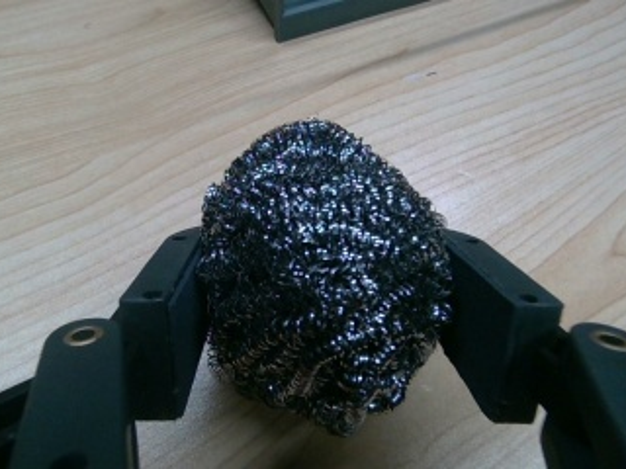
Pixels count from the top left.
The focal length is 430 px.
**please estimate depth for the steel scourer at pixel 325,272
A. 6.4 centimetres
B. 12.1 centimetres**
A

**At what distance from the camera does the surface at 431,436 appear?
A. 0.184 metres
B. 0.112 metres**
B

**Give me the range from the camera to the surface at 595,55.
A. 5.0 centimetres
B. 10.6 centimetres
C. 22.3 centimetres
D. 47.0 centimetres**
C

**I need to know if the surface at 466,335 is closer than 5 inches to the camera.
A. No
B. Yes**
B

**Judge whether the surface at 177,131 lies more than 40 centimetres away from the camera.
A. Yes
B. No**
B

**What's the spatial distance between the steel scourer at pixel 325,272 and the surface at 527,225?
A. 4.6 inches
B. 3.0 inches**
A

